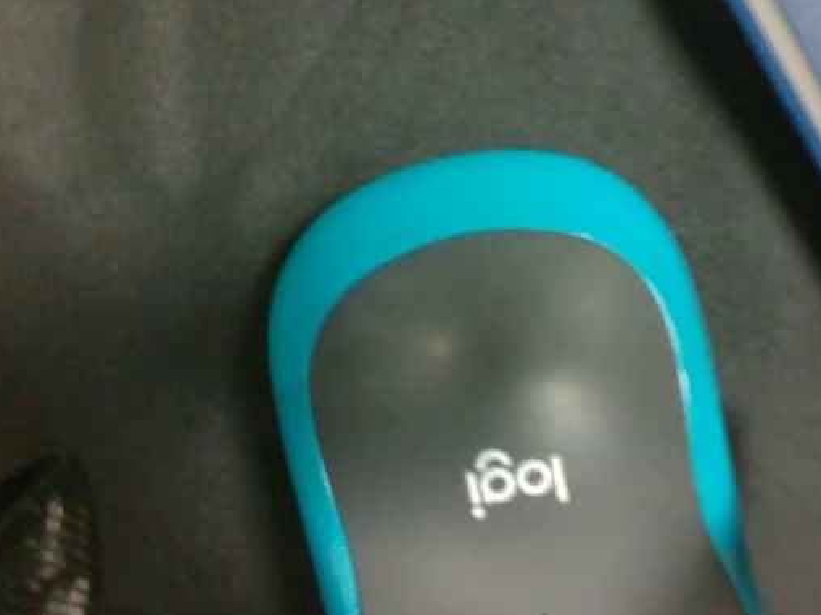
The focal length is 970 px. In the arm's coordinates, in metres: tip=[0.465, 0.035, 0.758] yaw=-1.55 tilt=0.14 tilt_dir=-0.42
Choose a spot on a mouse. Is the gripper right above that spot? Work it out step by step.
Mouse: pixel (493, 377)
Going straight down, the gripper lands at: (486, 507)
Gap right in the picture ≈ 0.000 m
Gap up in the picture ≈ 0.019 m
Picture right, in the arm's axes = (cos(yaw), sin(yaw)) = (cos(-1.55), sin(-1.55)) = (0.021, -1.000)
Picture up, in the arm's axes = (-sin(yaw), cos(yaw)) = (1.000, 0.021)
Move = gap right * picture right + gap up * picture up = 0.000 * (0.021, -1.000) + 0.019 * (1.000, 0.021) = (0.019, 0.000) m
Goal = tip + move = (0.465, 0.035) + (0.019, 0.000) = (0.484, 0.035) m
Length of the move = sqrt(0.019^2 + 0.000^2) = 0.019 m
Lined up (within 0.02 m)? 0.019 < 0.02, so yes
